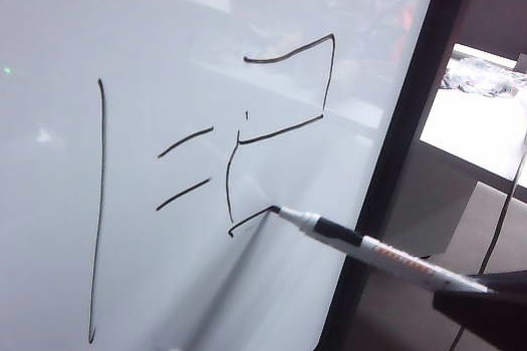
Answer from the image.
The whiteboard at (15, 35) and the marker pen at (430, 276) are 0.229 meters apart.
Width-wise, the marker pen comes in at 0.014 meters.
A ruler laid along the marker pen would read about 0.120 meters.
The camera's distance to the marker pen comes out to 0.254 meters.
